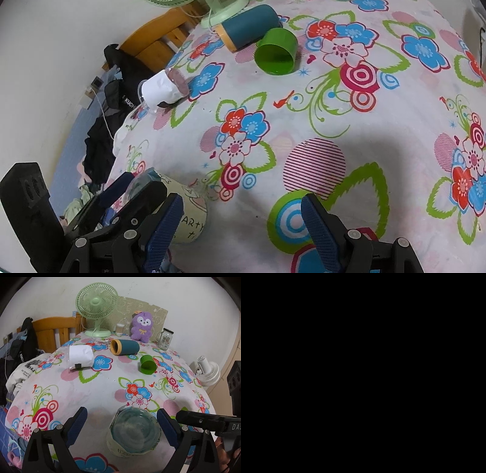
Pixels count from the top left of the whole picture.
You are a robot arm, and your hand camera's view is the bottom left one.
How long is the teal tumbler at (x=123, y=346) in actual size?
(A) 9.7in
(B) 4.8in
B
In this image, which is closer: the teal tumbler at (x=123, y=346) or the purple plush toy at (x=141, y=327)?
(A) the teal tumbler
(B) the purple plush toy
A
